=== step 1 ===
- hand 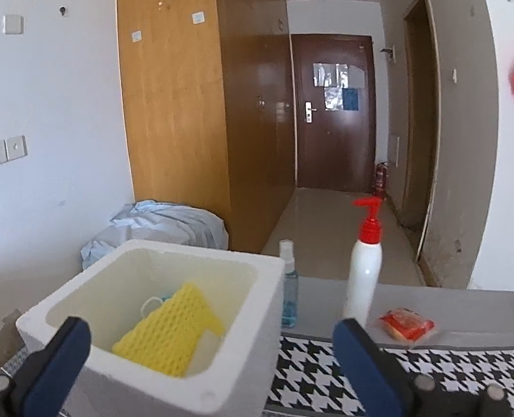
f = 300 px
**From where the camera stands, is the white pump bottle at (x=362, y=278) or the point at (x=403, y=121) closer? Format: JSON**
{"answer": "white pump bottle at (x=362, y=278)"}

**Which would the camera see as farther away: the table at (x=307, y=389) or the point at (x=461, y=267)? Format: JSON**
{"answer": "point at (x=461, y=267)"}

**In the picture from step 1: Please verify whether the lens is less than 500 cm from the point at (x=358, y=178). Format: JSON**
{"answer": true}

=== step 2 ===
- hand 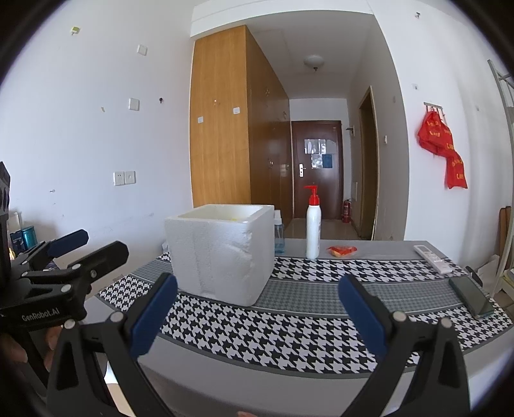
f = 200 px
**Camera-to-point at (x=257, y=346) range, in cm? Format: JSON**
{"answer_cm": 24.1}

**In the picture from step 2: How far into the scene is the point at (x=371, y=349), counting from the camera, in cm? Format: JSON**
{"answer_cm": 6.1}

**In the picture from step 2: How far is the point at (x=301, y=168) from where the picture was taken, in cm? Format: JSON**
{"answer_cm": 381.8}

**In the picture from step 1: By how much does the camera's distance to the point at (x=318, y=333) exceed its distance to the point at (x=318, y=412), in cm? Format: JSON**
{"answer_cm": 12.7}

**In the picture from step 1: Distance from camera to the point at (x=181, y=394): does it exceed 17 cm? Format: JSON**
{"answer": false}

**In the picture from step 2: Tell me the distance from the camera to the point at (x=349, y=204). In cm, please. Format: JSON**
{"answer_cm": 350.0}

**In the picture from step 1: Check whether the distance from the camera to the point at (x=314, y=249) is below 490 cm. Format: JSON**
{"answer": true}

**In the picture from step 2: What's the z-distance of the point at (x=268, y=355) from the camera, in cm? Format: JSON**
{"answer_cm": 22.2}

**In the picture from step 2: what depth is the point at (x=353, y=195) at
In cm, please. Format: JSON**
{"answer_cm": 334.9}

